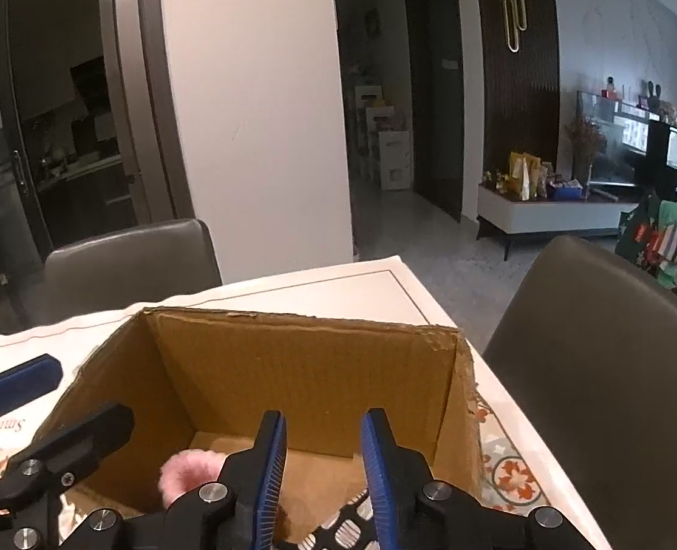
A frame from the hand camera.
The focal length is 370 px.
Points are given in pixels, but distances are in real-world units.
Q1. Calculate the distance from point [46, 414] to point [139, 110]. A rough figure will do.
A1. about 1.3 m

Q2. i need the depth for point [46, 414]
A rough figure will do.
A2. about 0.3 m

Q3. Give the 3D distance separating point [504, 31] and point [95, 130]. A rough figure will do.
A3. about 3.6 m

